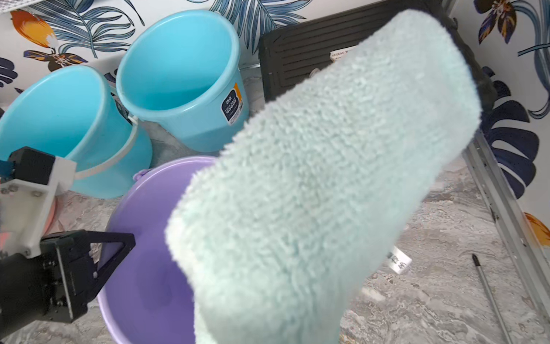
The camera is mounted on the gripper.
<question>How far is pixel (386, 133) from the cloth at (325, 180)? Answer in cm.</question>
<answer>Roughly 2.9 cm in a straight line.</answer>
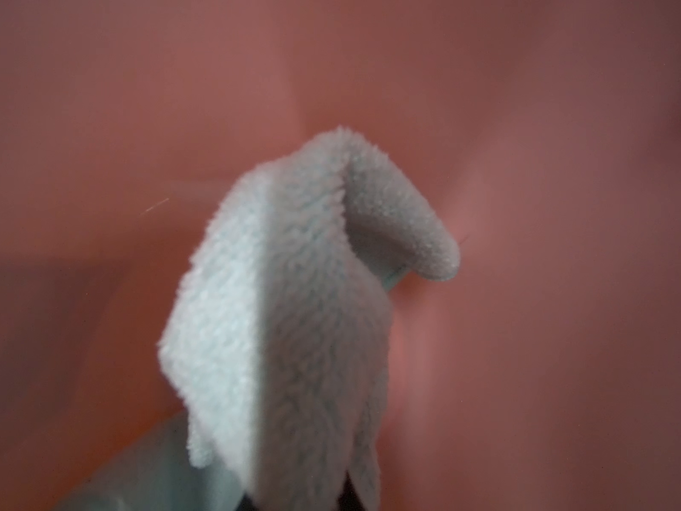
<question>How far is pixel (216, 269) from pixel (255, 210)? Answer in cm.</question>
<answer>Roughly 1.5 cm in a straight line.</answer>
